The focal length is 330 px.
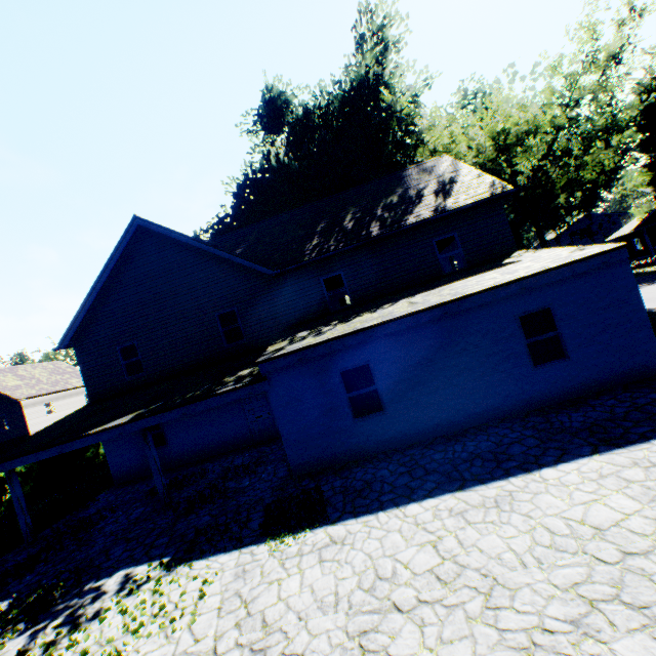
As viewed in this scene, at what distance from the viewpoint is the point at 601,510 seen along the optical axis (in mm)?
4625

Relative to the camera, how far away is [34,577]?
828cm

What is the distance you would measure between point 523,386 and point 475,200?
8.31 m

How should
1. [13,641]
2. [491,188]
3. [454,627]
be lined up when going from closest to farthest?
[454,627], [13,641], [491,188]

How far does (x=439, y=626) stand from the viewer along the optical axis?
372cm

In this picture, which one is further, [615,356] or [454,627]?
[615,356]

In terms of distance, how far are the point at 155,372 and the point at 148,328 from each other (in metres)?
2.06

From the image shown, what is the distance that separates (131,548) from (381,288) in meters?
11.7

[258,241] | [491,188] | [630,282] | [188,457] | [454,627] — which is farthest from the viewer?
[258,241]

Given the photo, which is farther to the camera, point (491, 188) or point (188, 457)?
point (188, 457)

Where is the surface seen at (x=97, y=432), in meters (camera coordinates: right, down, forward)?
(-6.92, 3.13, 9.86)

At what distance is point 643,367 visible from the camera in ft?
27.8

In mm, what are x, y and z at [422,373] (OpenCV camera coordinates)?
(2604, 1253, 9008)

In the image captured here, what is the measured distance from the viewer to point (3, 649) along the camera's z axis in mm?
5820

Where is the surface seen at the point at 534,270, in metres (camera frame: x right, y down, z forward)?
(5.58, -1.57, 8.87)

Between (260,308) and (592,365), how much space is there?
1174 centimetres

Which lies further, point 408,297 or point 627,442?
point 408,297

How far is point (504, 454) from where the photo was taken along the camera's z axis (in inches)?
273

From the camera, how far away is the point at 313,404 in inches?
367

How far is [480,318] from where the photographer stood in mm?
8852

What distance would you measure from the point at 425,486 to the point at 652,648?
3901mm

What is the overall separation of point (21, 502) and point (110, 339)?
6862 mm

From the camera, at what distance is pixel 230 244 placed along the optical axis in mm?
18469
